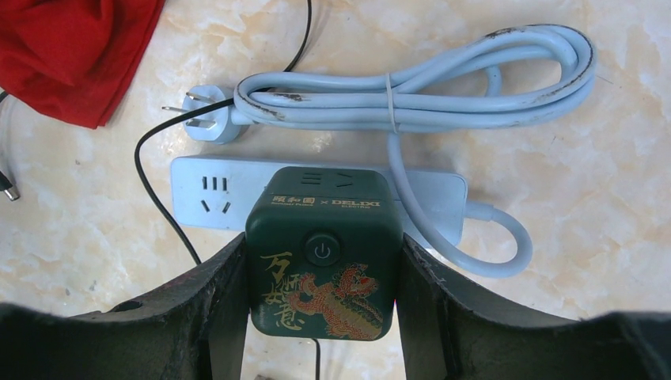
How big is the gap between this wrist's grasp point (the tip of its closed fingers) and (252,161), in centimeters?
7.6

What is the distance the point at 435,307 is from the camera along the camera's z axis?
0.09 meters

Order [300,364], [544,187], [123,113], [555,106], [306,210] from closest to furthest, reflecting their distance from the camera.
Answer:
[306,210], [555,106], [544,187], [123,113], [300,364]

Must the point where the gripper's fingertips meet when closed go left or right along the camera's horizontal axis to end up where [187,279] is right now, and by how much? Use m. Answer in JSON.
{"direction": "left", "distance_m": 0.037}

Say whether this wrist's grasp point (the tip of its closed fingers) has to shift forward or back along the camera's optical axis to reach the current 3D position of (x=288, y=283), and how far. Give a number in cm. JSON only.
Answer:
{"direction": "back", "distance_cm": 2.4}

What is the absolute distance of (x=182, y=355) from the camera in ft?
0.25

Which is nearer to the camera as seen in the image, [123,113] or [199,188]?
[199,188]

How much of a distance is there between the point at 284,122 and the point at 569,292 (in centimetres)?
20.3

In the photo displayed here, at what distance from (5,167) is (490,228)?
351 millimetres

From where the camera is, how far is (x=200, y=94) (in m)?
0.20

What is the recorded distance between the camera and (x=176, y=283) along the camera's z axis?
93mm

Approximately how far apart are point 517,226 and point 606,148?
0.07m

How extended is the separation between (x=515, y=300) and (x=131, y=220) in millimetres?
272

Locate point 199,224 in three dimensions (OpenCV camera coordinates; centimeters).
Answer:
(-8.4, 2.0, 21.2)

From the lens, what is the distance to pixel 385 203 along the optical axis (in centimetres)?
12.6

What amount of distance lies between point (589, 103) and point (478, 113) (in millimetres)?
79

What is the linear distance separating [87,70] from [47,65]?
0.93 inches

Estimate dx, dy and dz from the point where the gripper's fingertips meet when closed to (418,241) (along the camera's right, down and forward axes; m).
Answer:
(0.050, 0.006, 0.039)

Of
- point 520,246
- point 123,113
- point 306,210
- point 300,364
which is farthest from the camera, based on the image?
point 300,364

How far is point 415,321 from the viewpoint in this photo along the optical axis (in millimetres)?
113

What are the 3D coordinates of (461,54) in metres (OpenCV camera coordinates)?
(0.061, -0.067, 0.166)

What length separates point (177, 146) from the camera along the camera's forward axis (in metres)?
0.23

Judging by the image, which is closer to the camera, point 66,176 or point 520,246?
point 520,246

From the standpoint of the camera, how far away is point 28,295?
0.28 m

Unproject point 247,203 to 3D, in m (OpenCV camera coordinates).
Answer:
(-0.052, 0.006, 0.203)

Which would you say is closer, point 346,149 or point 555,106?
point 555,106

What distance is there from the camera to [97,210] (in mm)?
252
